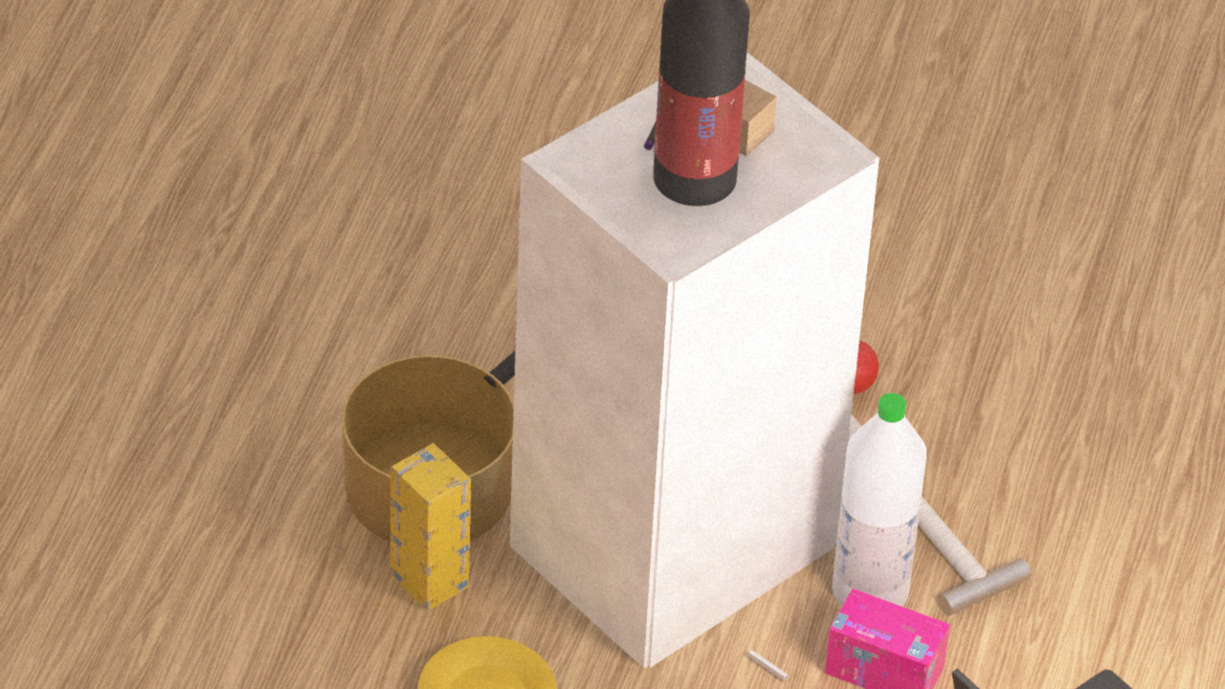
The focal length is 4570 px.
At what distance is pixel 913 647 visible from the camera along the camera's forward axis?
5.046m

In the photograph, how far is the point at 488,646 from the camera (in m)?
5.112

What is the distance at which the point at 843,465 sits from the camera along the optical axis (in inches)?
202.55

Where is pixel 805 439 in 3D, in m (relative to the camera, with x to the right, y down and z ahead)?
(0.213, 0.105, 5.049)

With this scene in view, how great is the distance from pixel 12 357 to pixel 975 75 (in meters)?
1.287

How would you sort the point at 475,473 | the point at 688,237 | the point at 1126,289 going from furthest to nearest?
the point at 1126,289 → the point at 475,473 → the point at 688,237

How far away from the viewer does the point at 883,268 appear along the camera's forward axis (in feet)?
18.240

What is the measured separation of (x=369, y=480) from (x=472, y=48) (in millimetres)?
831

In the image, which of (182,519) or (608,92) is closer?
(182,519)

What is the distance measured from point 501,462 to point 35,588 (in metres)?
0.545

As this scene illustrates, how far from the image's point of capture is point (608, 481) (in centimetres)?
497.0

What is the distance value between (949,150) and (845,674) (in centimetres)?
87.4

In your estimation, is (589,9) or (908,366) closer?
(908,366)

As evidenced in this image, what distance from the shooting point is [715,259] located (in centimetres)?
469.3

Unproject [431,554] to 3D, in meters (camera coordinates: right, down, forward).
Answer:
(-0.202, 0.234, 5.092)

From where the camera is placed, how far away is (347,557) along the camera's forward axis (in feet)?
17.095

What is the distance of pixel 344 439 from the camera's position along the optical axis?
17.044 ft
